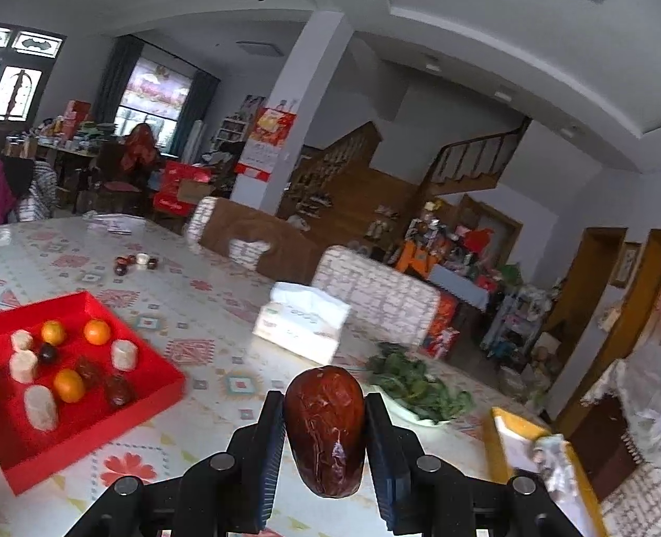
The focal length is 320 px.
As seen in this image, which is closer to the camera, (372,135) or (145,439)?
(145,439)

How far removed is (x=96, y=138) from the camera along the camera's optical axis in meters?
2.76

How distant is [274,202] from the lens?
9.680 feet

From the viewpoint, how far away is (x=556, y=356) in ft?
9.21

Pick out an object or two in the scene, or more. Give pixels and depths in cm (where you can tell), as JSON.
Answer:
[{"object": "large dark red date", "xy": [324, 428], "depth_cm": 8.8}, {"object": "red tray", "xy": [158, 391], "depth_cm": 27.3}, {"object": "yellow tray", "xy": [583, 485]}]

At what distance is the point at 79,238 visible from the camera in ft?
2.02

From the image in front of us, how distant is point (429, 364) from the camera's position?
0.72 meters

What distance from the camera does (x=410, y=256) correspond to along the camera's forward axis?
267.2cm

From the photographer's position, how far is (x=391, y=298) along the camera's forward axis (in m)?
1.02

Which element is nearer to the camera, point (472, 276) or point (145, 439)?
point (145, 439)

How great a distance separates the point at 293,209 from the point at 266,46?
3309mm

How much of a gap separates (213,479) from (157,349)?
0.39 m

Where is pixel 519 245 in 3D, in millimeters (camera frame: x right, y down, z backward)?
(2833, -442, -4265)

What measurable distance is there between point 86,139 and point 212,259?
11.454 feet

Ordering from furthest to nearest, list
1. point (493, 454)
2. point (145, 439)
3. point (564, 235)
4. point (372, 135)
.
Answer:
point (372, 135), point (564, 235), point (493, 454), point (145, 439)

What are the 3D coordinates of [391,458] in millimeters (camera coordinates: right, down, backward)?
(16, 48, -72)

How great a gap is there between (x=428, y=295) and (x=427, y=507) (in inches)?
39.44

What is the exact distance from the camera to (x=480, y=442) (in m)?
0.46
